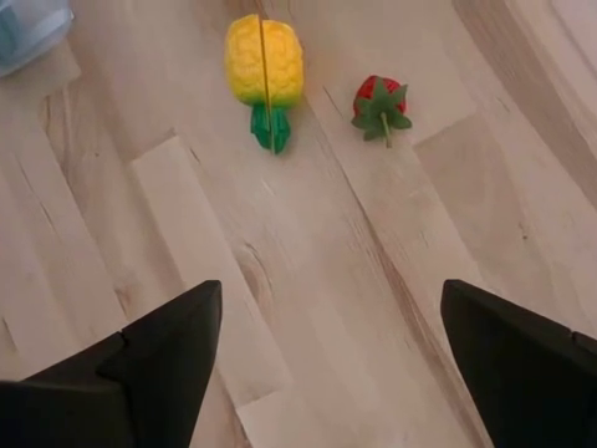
Prompt: How far into the scene is the surface at (524, 218), counting from the camera? In centimeters, please. Tell me briefly.
Response: About 25.0 centimeters from the camera.

Prompt: Depth estimate for the surface at (159, 42), please. In centimeters, please. Tell me briefly.
Response: Roughly 29.4 centimeters from the viewpoint.

Prompt: How far is the surface at (443, 250) from me, looking through this camera? In centimeters, please. Answer in a sentence.
Response: The depth is 25.6 centimeters.

